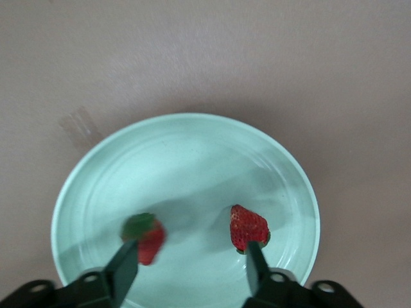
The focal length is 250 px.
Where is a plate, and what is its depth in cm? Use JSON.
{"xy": [187, 166], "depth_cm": 19.2}
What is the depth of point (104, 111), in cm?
18.2
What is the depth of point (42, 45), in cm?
16.9
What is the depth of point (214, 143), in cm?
18.6
